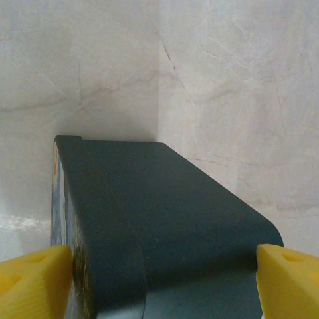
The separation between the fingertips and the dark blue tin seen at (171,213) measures 1.7 centimetres.
